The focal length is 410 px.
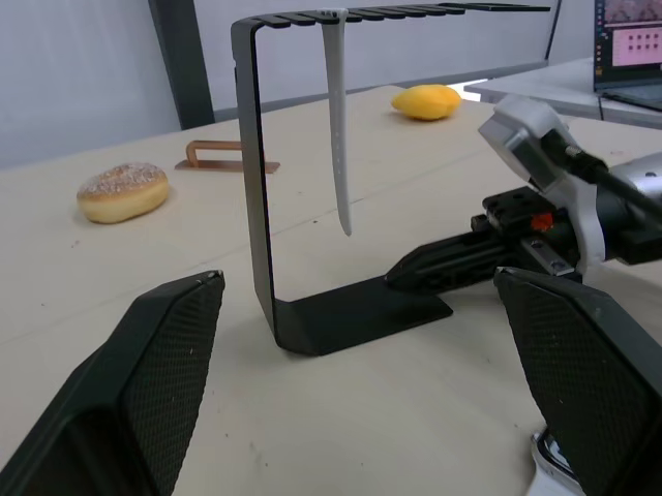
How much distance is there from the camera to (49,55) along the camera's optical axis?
679 millimetres

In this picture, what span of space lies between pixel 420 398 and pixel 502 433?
41mm

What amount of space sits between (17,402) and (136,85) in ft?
2.341

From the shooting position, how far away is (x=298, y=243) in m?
0.346

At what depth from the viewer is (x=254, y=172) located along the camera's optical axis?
0.179 m

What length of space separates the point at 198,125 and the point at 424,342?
74.9 cm

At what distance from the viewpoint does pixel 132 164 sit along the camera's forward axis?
16.98 inches

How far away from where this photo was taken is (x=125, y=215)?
1.288ft

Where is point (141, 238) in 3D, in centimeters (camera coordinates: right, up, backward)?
(-17.0, 0.8, -36.9)

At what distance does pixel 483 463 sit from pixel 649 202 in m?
0.140

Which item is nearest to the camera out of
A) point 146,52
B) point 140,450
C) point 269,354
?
point 140,450

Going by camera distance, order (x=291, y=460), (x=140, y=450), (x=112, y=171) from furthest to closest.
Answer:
(x=112, y=171)
(x=291, y=460)
(x=140, y=450)

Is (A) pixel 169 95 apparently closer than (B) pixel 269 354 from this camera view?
No

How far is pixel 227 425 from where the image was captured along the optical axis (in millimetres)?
198

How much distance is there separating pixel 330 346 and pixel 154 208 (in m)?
0.270

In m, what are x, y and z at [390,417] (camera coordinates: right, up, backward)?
(0.031, -0.084, -0.198)

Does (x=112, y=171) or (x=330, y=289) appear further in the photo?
(x=112, y=171)

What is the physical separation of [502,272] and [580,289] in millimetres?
25

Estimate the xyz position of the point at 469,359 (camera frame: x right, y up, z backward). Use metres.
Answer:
(0.080, -0.064, -0.229)

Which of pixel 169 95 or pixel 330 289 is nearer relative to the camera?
pixel 330 289

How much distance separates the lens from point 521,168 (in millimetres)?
211

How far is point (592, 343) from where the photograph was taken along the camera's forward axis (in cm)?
6.6

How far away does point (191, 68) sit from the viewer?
2.601ft
